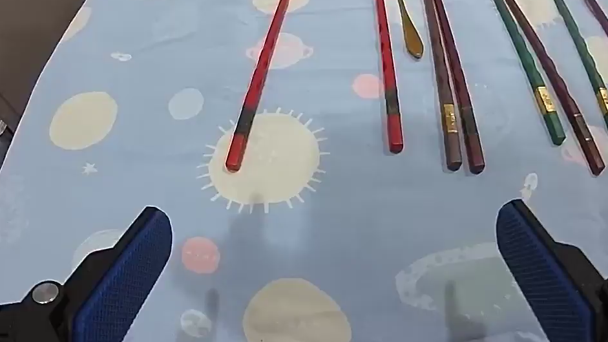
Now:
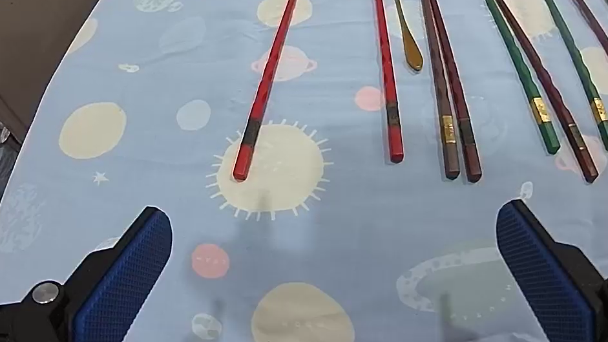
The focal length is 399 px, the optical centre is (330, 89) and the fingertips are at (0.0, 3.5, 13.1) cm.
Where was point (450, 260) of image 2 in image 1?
[452, 255]
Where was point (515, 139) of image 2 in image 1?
[520, 129]
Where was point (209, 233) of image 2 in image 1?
[199, 227]
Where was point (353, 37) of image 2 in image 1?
[351, 23]
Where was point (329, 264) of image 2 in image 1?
[325, 260]
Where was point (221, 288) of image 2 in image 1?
[212, 284]
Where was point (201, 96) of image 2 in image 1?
[194, 84]
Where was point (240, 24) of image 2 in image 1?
[235, 10]
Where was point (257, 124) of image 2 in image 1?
[251, 113]
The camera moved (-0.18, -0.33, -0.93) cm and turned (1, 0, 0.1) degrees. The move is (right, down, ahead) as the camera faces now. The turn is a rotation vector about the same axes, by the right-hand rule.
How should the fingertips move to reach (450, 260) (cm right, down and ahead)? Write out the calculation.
Match in image 1: (452, 255)
Lens distortion: too large to triangulate
Depth by eye ≈ 18.1 cm
Right of the camera ≈ 6.0 cm
Down from the camera ≈ 8.6 cm
Offset = (right, down, depth) − fingertips = (6.0, 8.6, 18.1) − (0.0, 3.5, 13.1) = (6.0, 5.1, 5.0) cm
Between the fingers? no
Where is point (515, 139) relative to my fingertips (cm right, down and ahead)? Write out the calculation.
Match in image 1: (520, 129)
Lens distortion: too large to triangulate
Depth by eye ≈ 22.6 cm
Right of the camera ≈ 11.5 cm
Down from the camera ≈ 3.1 cm
Offset = (right, down, depth) − fingertips = (11.5, 3.1, 22.6) − (0.0, 3.5, 13.1) = (11.5, -0.4, 9.5) cm
Between the fingers? no
